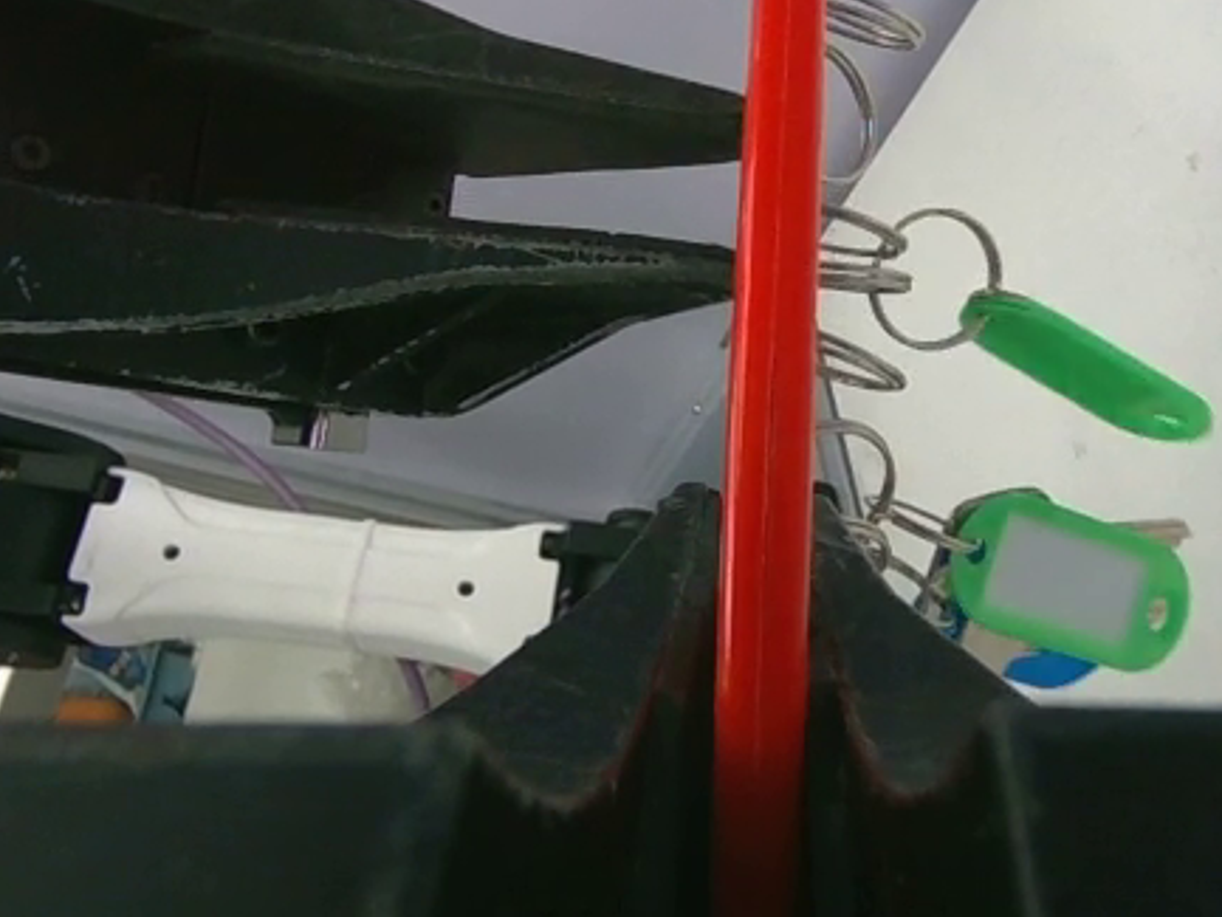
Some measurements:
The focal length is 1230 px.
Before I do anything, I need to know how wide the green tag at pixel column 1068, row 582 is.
roughly 2.1 cm
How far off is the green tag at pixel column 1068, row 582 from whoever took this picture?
roughly 18.5 cm
